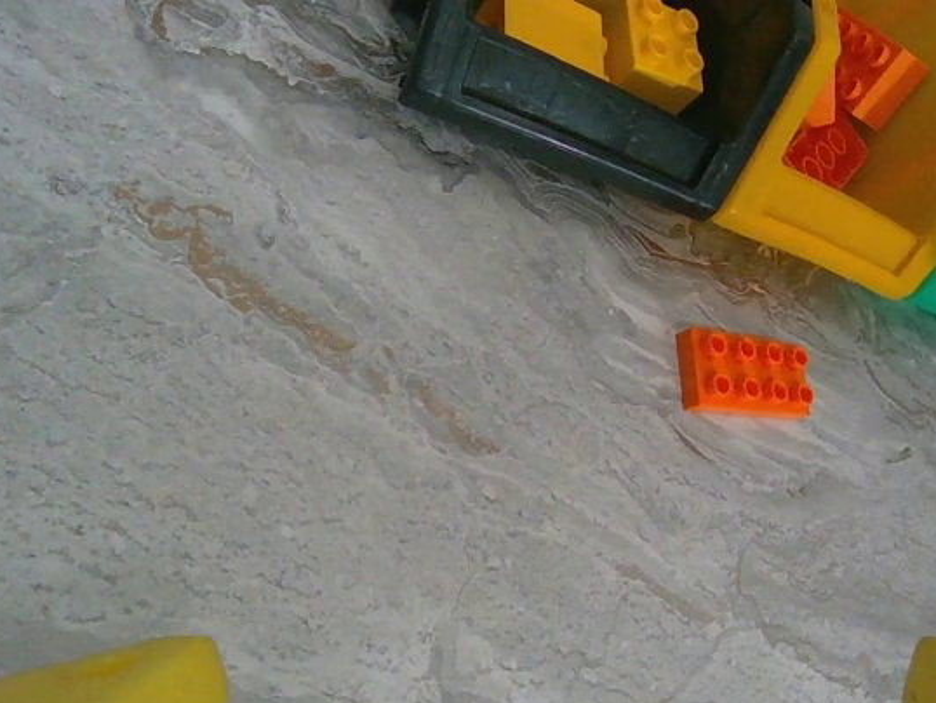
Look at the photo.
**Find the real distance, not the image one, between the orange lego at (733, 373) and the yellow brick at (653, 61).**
117 mm

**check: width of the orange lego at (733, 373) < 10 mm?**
no

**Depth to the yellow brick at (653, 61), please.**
234 mm

